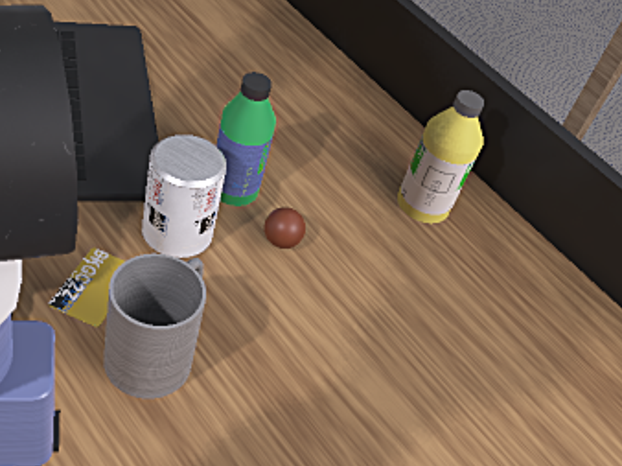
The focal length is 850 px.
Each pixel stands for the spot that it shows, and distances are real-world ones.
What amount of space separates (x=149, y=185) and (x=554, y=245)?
494 mm

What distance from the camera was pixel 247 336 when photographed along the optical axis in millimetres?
833

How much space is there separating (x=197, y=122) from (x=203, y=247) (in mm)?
212

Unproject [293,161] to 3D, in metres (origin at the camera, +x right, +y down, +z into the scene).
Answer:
(-0.021, -0.086, 1.024)

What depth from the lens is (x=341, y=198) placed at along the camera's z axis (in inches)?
39.33

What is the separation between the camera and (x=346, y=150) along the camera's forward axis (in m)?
1.060

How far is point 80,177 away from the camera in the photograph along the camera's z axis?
35.79 inches

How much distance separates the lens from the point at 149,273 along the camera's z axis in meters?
0.752

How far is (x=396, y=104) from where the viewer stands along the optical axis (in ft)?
3.768

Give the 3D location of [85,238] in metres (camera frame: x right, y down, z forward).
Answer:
(-0.232, 0.006, 0.871)

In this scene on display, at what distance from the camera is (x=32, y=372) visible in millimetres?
354

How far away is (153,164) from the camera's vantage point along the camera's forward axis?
2.664 feet
